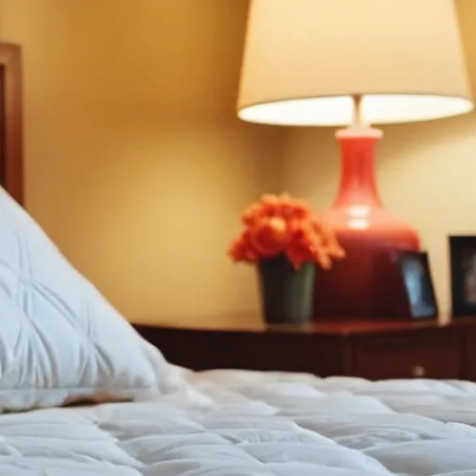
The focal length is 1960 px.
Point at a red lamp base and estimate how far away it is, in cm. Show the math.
Pixel: (363, 241)
Edge pixels: (362, 127), (363, 317)
Size in pixels = √((363 - 362)² + (317 - 127)²) = 190 px
Actual size ≈ 28.9 cm
Depth = focal length · actual size / size in pixels = 1960 · 28.9 / 190 = 298.1 cm
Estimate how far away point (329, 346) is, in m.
2.703
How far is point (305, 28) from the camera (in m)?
2.895
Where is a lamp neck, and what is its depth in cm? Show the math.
Pixel: (359, 167)
Edge pixels: (359, 122), (359, 204)
Size in pixels = 204 - 122 = 82 px
Actual size ≈ 12.7 cm
Depth = focal length · actual size / size in pixels = 1960 · 12.7 / 82 = 303.6 cm
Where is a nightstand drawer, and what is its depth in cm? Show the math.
Pixel: (409, 358)
Edge pixels: (354, 361), (461, 355)
Size in pixels = √((461 - 354)² + (361 - 355)²) = 107 px
Actual size ≈ 15.3 cm
Depth = focal length · actual size / size in pixels = 1960 · 15.3 / 107 = 280.3 cm
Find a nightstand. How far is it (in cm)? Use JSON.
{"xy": [379, 346], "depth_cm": 274.6}
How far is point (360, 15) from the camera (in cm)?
287.0
